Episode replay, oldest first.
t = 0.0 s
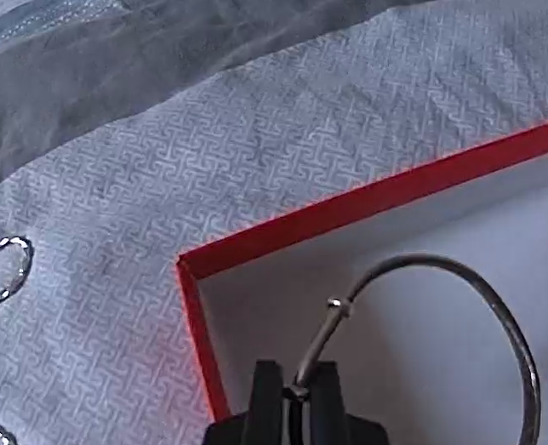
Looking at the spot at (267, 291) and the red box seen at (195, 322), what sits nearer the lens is the red box seen at (195, 322).
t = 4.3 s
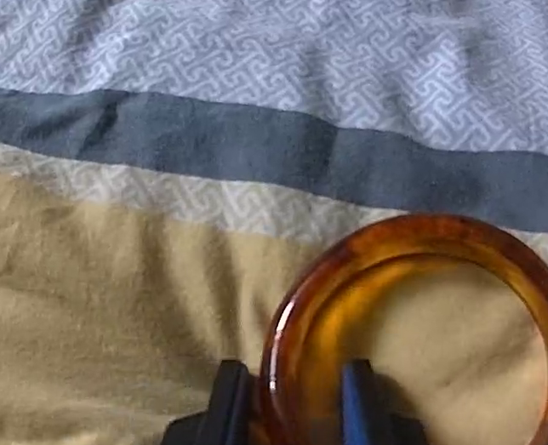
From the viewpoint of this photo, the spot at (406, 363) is 4.3 inches away.
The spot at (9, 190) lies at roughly 5.0 inches from the camera.
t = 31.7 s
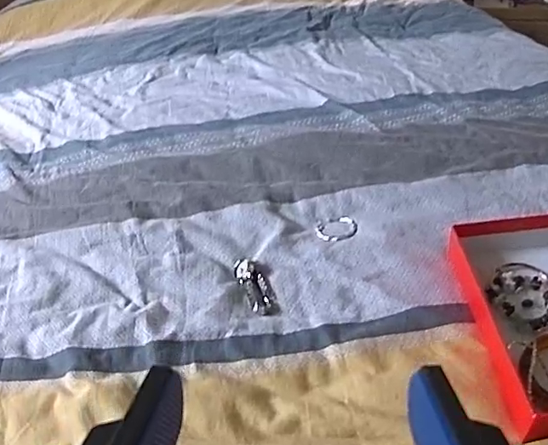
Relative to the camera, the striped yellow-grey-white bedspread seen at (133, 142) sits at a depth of 28.7 inches.
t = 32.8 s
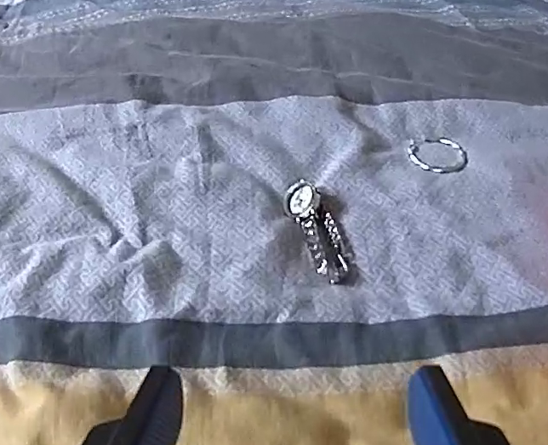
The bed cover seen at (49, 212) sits 11.6 inches from the camera.
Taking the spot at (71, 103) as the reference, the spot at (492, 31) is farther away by 4.2 inches.
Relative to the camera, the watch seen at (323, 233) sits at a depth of 11.6 inches.
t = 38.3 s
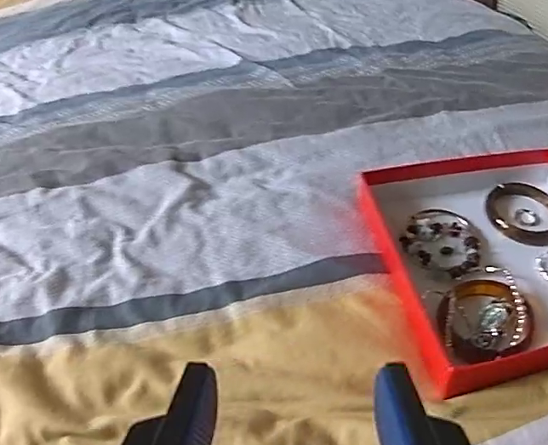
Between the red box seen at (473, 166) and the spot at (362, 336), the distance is 8.1 inches.
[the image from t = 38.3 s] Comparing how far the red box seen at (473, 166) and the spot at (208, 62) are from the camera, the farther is the spot at (208, 62).
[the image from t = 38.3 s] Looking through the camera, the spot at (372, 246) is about 16.6 inches away.
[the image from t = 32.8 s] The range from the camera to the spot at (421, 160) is 13.3 inches.
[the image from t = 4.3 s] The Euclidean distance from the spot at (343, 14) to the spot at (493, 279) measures 4.1 inches.
